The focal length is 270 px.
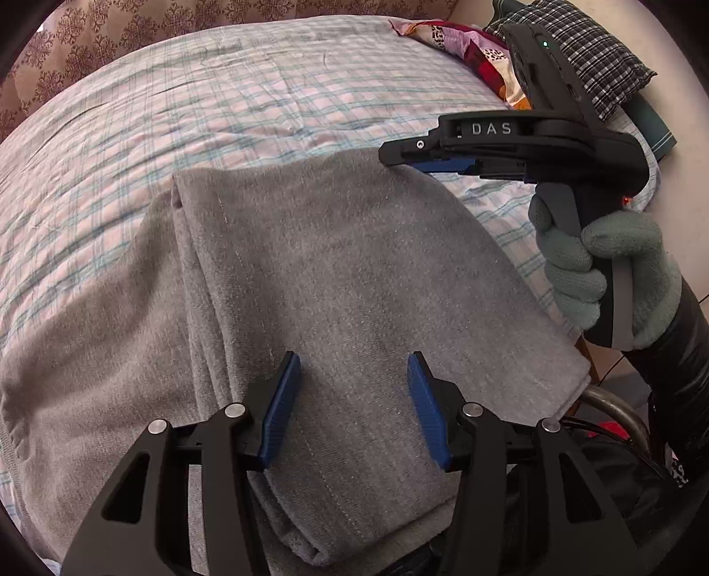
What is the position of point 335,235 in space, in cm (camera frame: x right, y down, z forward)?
(-1.0, -3.4, 16.2)

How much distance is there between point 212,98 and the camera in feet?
0.802

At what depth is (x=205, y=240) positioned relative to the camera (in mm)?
127

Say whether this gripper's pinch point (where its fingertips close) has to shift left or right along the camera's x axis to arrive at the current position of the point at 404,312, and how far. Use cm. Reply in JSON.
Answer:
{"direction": "right", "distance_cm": 2.9}

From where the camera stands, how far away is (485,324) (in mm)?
151

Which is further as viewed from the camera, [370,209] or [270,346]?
[370,209]

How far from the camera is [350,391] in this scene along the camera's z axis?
0.121 metres

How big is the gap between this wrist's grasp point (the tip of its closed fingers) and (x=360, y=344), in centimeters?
1.0

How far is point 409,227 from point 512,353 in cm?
10.5

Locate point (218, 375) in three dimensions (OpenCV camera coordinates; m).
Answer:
(-0.060, 0.038, 0.108)

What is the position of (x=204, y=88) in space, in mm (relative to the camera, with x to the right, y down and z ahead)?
(-196, -271, 250)

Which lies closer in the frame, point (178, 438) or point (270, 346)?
point (178, 438)

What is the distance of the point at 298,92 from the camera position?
27.3 centimetres

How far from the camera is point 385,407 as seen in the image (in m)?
0.119

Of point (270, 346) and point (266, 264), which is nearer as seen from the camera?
point (270, 346)

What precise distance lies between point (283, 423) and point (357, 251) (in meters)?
0.105

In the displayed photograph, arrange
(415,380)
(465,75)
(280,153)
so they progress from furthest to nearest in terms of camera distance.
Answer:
(465,75) > (280,153) > (415,380)

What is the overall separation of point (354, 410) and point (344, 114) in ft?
0.989

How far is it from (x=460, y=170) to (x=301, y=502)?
239mm

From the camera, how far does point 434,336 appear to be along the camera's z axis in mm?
144

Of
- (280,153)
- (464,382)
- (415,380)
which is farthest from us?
(280,153)

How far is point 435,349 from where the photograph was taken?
140 mm

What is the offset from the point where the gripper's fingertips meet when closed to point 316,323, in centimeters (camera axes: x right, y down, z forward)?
(-1.7, -1.9, 0.5)

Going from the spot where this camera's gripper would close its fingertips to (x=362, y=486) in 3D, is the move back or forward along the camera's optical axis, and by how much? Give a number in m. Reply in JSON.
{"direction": "back", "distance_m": 0.033}

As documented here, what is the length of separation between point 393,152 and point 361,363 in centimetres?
14.1

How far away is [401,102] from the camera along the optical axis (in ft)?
0.996

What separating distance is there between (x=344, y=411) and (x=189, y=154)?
25.8 cm
